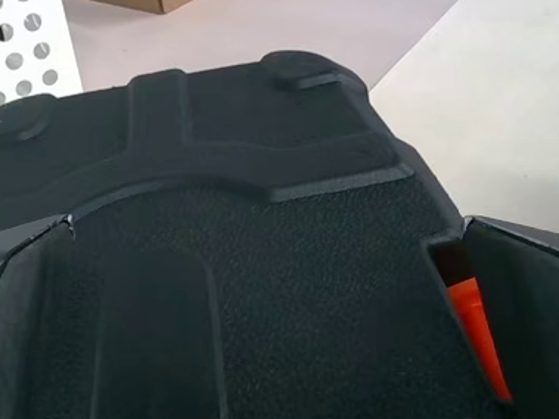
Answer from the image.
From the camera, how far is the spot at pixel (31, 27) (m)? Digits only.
0.266
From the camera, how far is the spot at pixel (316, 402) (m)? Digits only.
0.085
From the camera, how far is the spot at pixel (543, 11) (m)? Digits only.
0.332
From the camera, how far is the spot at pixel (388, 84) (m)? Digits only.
0.278
